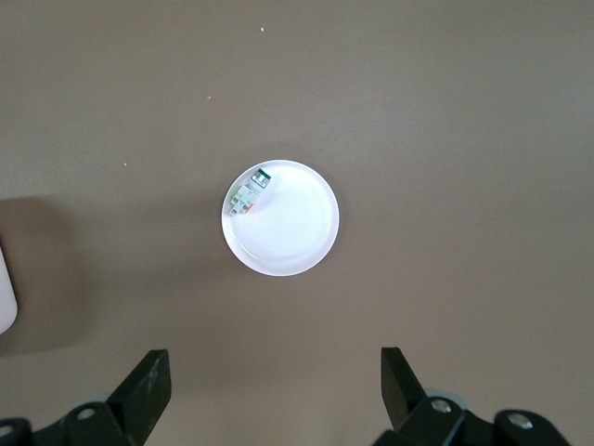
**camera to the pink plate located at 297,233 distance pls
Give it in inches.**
23 in

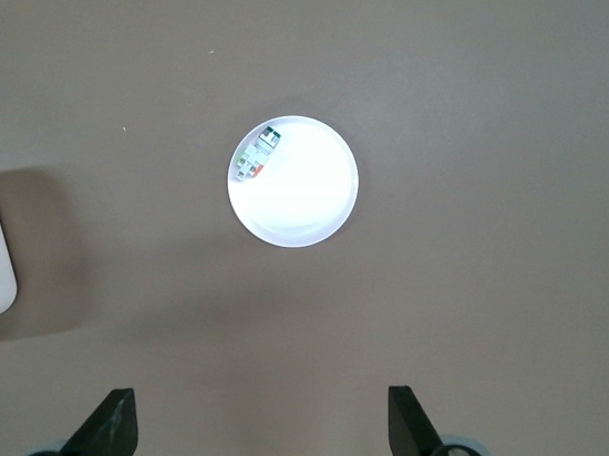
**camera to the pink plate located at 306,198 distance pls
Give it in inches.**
25 in

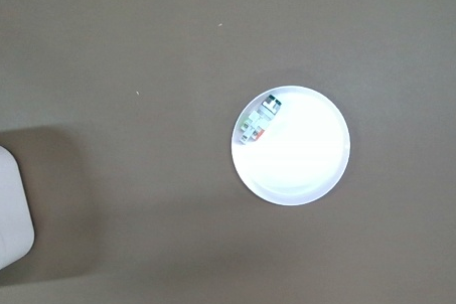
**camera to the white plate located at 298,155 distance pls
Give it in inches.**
25 in

